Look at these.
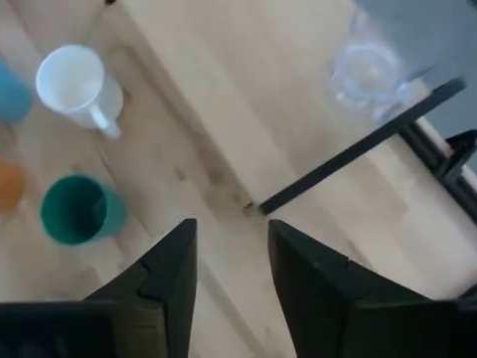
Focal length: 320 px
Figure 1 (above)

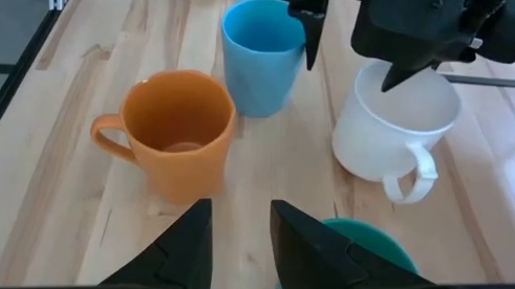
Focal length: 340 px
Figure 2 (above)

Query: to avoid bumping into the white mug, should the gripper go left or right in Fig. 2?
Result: left
